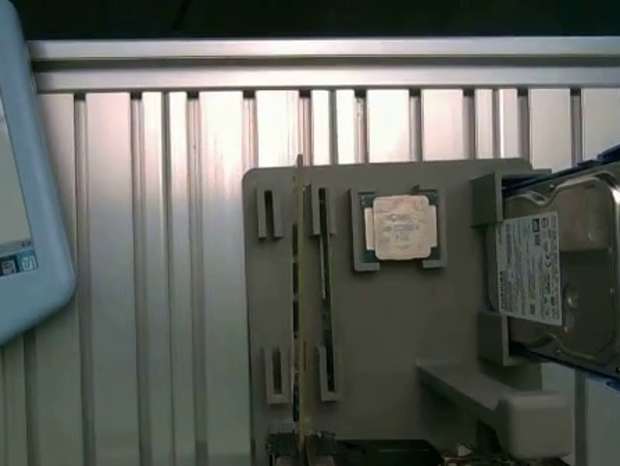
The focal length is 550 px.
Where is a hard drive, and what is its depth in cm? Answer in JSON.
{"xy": [580, 266], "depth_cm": 27.0}
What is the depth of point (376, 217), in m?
0.366
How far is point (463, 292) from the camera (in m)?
0.382
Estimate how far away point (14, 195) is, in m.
0.348
